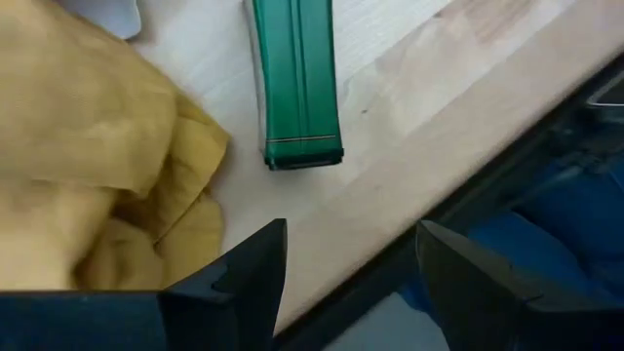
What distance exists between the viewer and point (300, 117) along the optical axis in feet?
0.393

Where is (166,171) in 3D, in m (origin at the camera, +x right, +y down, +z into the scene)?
(-0.069, -0.004, 0.145)

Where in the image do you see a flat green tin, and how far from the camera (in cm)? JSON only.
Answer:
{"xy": [294, 83], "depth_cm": 11.8}

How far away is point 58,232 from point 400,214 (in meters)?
0.170

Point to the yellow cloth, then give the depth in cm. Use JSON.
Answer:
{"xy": [89, 146], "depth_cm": 9.7}

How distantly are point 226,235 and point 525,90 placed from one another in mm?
212

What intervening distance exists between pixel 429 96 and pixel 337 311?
14.6 centimetres

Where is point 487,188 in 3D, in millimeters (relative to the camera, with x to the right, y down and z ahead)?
(113, 7, 206)

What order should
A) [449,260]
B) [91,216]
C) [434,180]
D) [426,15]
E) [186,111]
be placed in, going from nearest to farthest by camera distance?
[449,260] < [91,216] < [186,111] < [426,15] < [434,180]

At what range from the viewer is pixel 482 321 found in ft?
0.221

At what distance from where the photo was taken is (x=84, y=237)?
4.05 inches

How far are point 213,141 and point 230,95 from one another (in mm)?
29

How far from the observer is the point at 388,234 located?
203 millimetres

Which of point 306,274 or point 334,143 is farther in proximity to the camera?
point 306,274

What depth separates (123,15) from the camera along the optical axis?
146 millimetres

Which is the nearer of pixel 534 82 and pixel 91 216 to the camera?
pixel 91 216

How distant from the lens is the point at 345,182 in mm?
189

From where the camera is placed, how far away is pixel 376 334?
0.712 ft

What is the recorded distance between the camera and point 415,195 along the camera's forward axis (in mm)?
202
